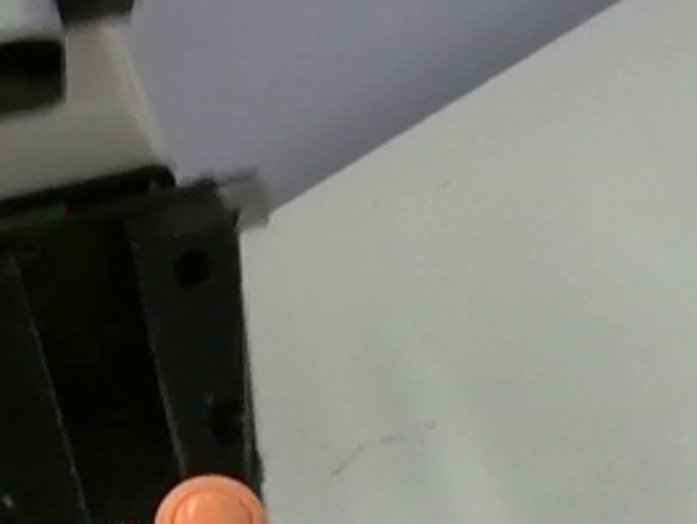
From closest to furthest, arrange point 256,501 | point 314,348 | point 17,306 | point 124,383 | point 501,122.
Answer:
point 256,501, point 17,306, point 124,383, point 314,348, point 501,122

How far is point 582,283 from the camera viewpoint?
22.24 inches

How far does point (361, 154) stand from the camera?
805 mm

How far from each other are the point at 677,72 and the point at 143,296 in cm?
51.4

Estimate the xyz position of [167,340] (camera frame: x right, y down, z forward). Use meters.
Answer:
(-0.037, 0.016, 0.209)

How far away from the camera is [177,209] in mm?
212

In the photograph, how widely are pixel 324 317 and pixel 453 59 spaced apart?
23.4 cm

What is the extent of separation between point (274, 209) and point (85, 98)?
2.022 feet

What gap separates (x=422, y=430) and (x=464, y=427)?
2.4 centimetres

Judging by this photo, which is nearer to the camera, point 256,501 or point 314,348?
point 256,501

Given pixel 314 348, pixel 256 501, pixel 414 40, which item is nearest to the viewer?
pixel 256 501

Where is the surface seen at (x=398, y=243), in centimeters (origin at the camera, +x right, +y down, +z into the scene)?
(2.9, -1.0, 66.8)

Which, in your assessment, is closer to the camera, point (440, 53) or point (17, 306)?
point (17, 306)

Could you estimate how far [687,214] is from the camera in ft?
1.85

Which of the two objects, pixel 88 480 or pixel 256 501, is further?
pixel 88 480

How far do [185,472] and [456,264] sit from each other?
0.43m

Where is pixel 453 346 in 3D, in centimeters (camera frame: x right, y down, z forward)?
(5.6, 4.7, 58.0)

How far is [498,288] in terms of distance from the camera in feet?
1.95

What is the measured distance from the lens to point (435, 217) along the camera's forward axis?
2.187 ft

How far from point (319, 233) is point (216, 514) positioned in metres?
0.60

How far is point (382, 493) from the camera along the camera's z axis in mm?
528

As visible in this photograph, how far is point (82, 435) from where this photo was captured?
22.6 centimetres

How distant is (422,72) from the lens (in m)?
0.78
